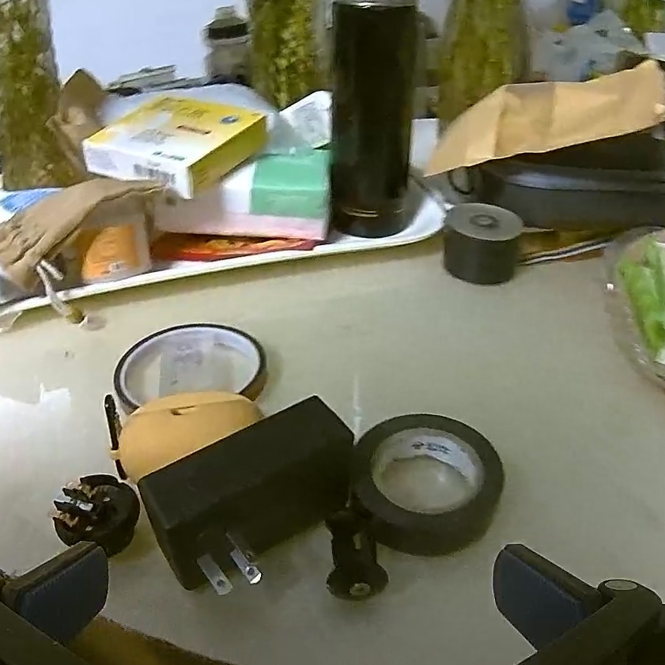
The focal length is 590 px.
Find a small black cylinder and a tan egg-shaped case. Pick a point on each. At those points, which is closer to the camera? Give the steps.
Small black cylinder: pixel (481, 244), depth ≈ 39.2 cm
Tan egg-shaped case: pixel (185, 426), depth ≈ 25.6 cm
Comparison: 25.6 < 39.2
Closer: tan egg-shaped case
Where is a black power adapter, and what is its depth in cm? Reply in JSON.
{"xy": [244, 481], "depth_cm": 21.9}
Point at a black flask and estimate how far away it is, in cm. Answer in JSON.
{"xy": [375, 86], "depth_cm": 38.0}
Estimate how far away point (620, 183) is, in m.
0.39
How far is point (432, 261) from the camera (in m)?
0.44
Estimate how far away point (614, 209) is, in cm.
40.3
